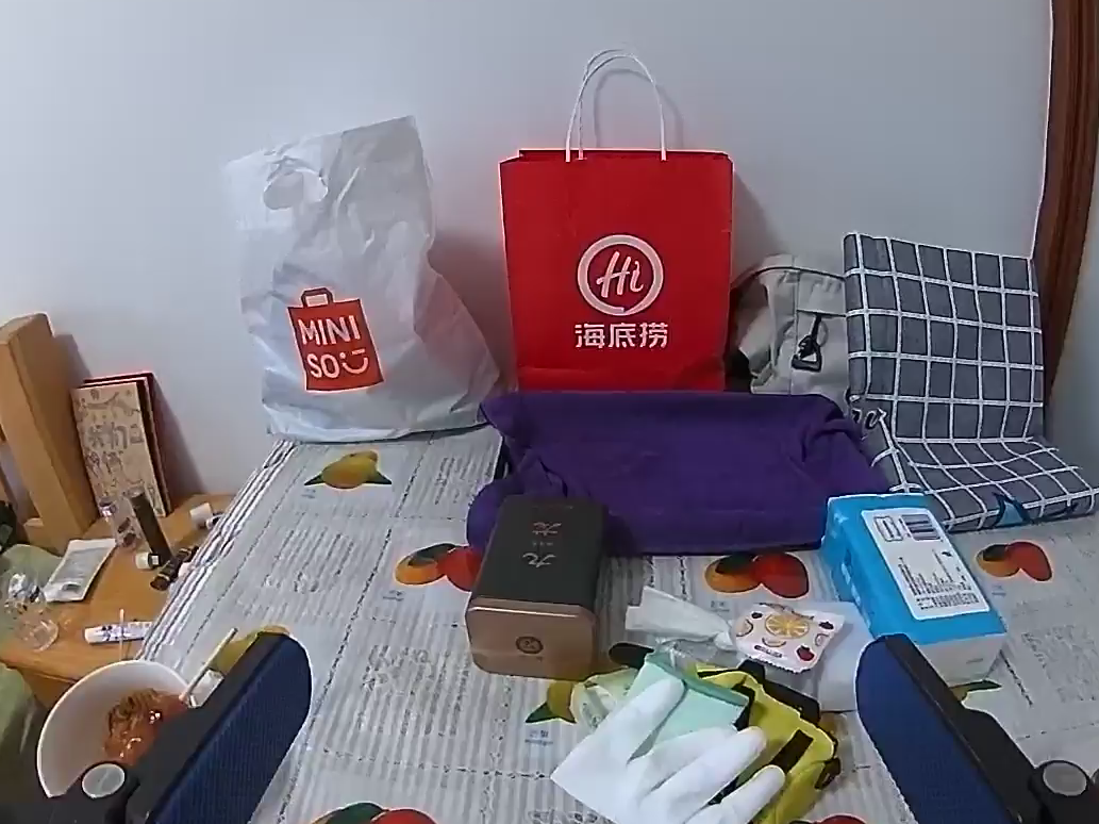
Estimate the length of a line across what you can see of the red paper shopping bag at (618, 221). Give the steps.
Physical size ≈ 22.5 cm
Endpoints: (503, 221), (731, 221)
Apparent size = 731 - 503 = 228 px
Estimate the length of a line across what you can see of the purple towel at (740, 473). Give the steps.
Physical size ≈ 33.5 cm
Endpoints: (508, 473), (871, 473)
Apparent size = 871 - 508 = 363 px
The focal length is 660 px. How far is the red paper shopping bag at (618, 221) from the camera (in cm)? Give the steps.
Depth = focal length · physical size / apparent size = 660 · 22.5 / 228 = 65.1 cm
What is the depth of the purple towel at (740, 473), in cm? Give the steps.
Depth = focal length · physical size / apparent size = 660 · 33.5 / 363 = 60.9 cm
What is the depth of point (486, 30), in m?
0.605
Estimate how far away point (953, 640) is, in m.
0.356
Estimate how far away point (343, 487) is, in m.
0.600
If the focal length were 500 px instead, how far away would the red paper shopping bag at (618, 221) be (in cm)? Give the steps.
Depth = focal length · physical size / apparent size = 500 · 22.5 / 228 = 49.3 cm
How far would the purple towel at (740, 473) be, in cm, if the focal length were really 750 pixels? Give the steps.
Depth = focal length · physical size / apparent size = 750 · 33.5 / 363 = 69.2 cm
